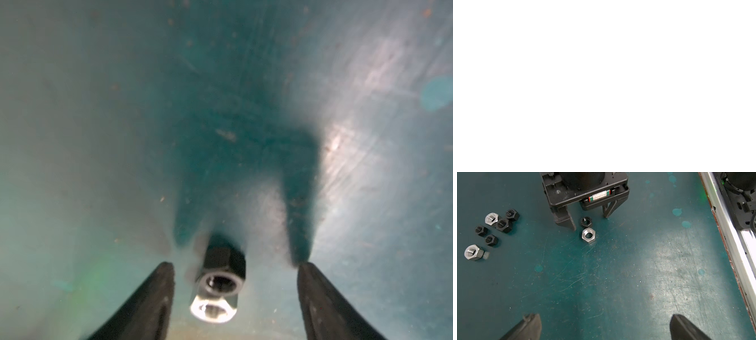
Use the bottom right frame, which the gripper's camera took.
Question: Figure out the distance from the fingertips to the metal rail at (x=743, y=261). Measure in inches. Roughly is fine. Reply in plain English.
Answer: I estimate 11 inches.

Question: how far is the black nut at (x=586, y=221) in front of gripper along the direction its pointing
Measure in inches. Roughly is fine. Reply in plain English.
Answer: Close to 8 inches.

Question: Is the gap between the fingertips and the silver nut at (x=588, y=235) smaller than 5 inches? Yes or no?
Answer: No.

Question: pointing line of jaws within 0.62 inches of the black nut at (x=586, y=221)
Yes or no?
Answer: No.

